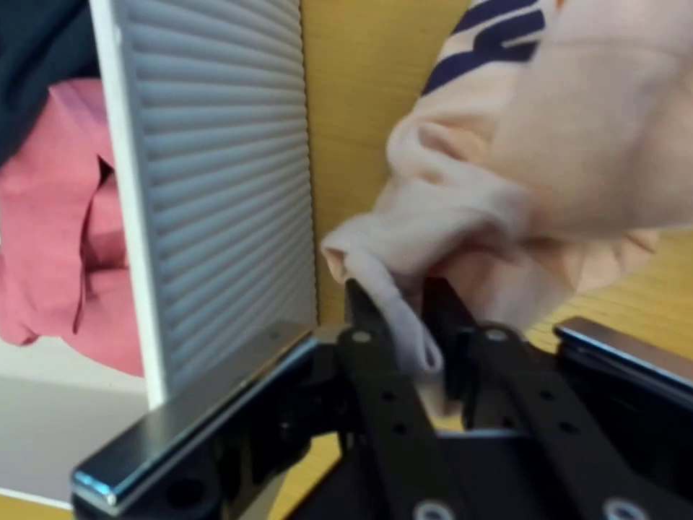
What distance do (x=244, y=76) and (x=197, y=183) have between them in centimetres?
5.5

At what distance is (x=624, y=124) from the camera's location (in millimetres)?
162

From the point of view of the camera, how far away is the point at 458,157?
175mm

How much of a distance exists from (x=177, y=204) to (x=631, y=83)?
133 mm

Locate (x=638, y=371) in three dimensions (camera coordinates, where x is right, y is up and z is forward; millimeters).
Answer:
(61, -23, 116)

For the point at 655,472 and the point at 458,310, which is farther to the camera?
the point at 458,310

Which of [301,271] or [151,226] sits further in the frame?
[301,271]

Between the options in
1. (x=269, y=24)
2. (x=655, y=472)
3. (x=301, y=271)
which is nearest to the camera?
(x=655, y=472)

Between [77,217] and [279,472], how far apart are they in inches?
6.11

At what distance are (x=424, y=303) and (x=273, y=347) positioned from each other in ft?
0.210

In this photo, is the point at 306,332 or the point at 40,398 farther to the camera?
the point at 40,398

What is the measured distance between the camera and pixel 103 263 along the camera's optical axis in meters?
0.231

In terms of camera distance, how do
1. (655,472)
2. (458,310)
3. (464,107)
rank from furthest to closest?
1. (464,107)
2. (458,310)
3. (655,472)

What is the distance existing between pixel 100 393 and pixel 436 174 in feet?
0.827

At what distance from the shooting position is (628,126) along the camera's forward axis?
16.3cm

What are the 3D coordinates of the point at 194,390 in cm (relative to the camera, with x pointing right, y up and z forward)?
(-3.0, -2.6, 10.4)

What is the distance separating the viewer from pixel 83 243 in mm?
221

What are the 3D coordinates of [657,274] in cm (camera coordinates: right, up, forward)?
(14.2, -0.7, 25.3)

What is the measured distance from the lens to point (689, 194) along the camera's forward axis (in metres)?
0.170

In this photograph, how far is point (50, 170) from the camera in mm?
216

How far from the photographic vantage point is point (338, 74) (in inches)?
10.30

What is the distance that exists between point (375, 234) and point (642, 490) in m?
0.103

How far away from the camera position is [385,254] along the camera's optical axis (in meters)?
0.161
